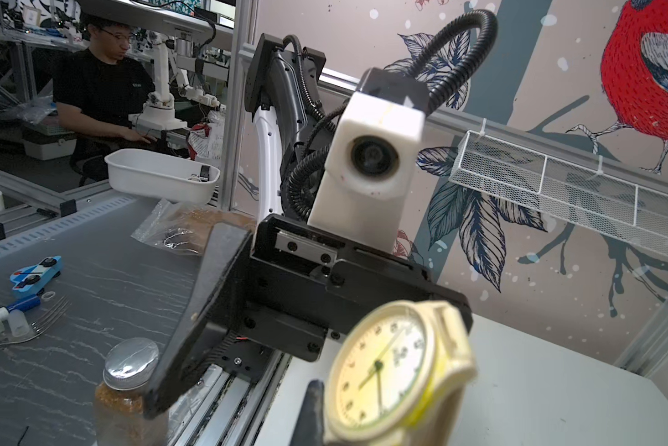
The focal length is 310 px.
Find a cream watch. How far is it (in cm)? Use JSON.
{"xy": [402, 369], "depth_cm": 6.6}
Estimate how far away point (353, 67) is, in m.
0.642
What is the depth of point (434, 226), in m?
0.718
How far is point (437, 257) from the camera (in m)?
0.740
